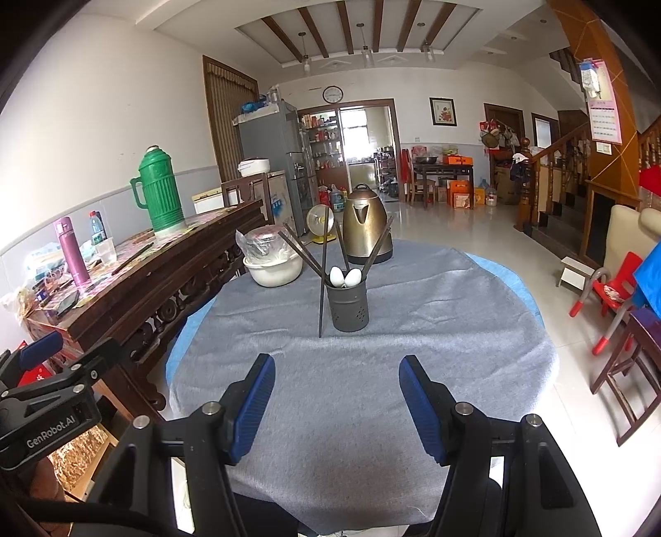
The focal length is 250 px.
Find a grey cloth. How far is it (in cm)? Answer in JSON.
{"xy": [338, 454], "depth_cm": 27.5}
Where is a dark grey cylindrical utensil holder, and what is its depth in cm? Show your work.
Position in the image: (350, 312)
Opposite edges: (330, 309), (367, 305)
Size in the image = √((367 - 330)² + (309 - 305)²) = 37 px
True size ≈ 7.1 cm
Distance from the camera = focal length · true size / size in the image = 250 · 7.1 / 37 = 48.0 cm
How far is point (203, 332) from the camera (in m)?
0.547
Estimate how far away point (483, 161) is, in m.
3.775
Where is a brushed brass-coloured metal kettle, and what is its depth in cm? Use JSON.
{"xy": [363, 224], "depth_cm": 70.0}
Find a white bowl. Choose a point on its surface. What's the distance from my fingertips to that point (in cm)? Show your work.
Where the fingertips would meet: pixel (336, 361), depth ≈ 12.9 cm
White bowl: pixel (279, 274), depth ≈ 68.2 cm
Ahead = object depth - fingertip depth = 68.2 - 12.9 = 55.3 cm
Right of the fingertips ≈ -15.3 cm
Down from the fingertips ≈ -8.2 cm
Total distance = √(ahead² + right² + down²) = √(55.3² + (-15.3)² + (-8.2)²) = 58.0 cm
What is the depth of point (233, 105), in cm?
238.5
